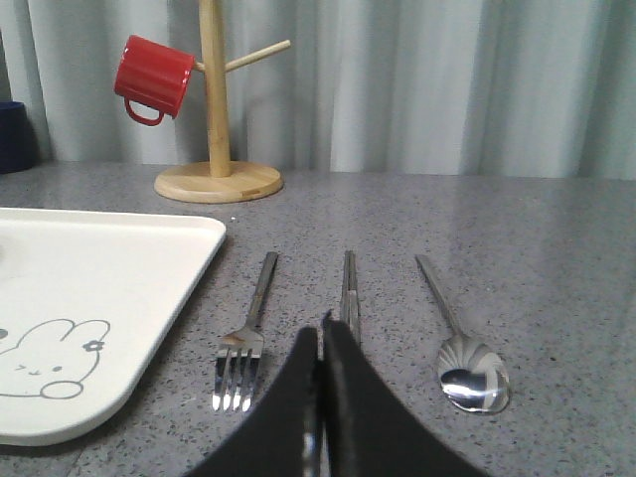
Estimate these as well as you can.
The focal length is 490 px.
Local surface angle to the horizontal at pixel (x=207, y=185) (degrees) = 1
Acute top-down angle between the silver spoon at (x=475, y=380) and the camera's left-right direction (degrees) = 90
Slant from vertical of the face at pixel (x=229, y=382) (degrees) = 55
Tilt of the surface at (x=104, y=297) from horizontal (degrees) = 0
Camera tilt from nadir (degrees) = 67
